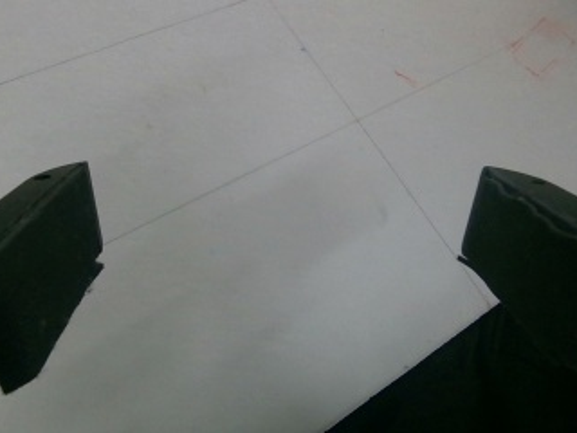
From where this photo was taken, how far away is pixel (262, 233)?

17 centimeters

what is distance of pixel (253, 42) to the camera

20 centimeters

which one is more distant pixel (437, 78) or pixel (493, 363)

pixel (437, 78)

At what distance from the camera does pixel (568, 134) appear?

23 centimeters

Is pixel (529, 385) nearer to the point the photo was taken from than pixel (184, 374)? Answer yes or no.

no

